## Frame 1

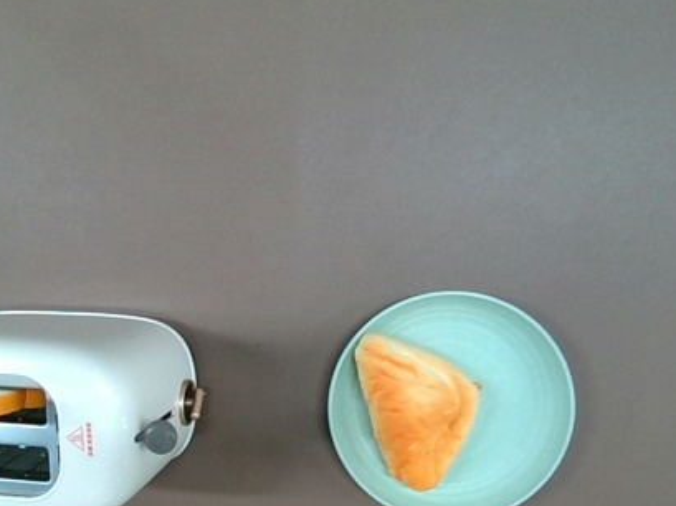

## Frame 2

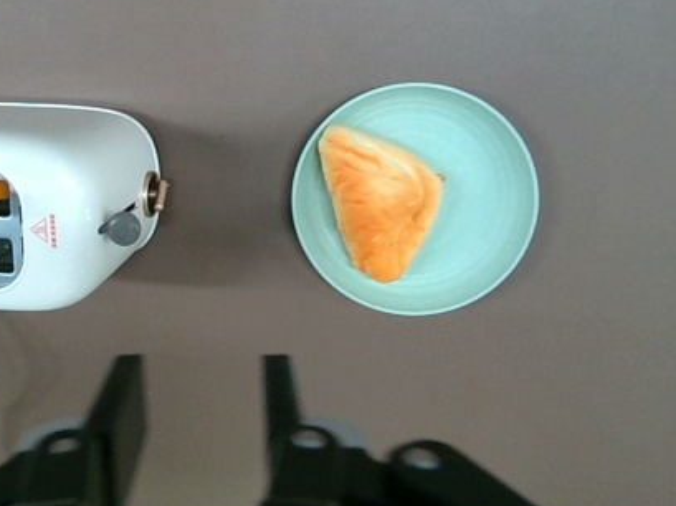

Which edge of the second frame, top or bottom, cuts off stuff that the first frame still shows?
top
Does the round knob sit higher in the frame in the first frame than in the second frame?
no
